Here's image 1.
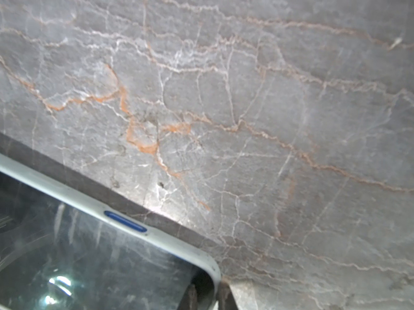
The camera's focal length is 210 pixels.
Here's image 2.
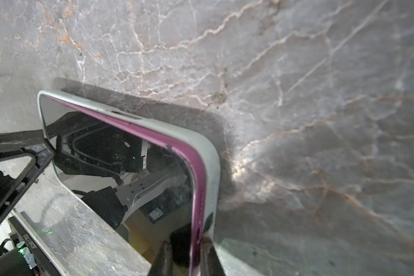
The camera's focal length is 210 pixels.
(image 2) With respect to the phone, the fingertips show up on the right side of the frame.
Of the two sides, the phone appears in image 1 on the left.
